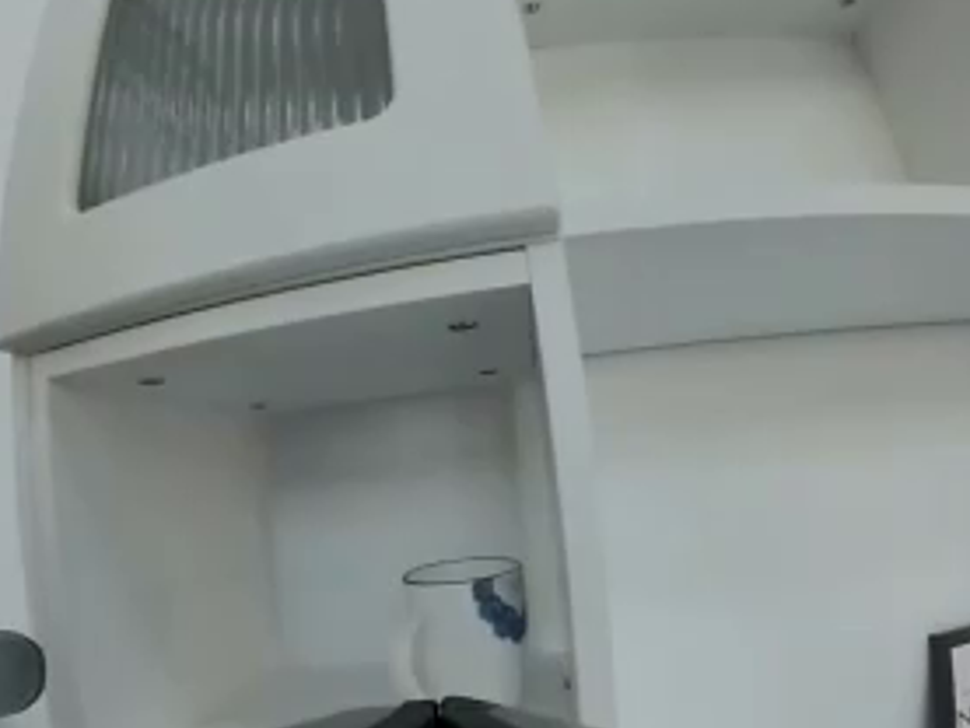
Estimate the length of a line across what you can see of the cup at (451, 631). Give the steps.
Physical size ≈ 7.6 cm
Opposite edges: (400, 631), (527, 631)
Size in the image = 527 − 400 = 127 px
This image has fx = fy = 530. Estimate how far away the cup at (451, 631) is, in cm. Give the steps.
Depth = focal length × physical size ÷ size in the image = 530 × 7.6 ÷ 127 = 31.7 cm
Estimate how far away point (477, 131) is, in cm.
19.2
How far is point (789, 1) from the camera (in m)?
0.372
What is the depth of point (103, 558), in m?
0.269
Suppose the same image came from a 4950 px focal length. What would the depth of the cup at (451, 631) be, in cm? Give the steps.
Depth = focal length × physical size ÷ size in the image = 4950 × 7.6 ÷ 127 = 296.2 cm
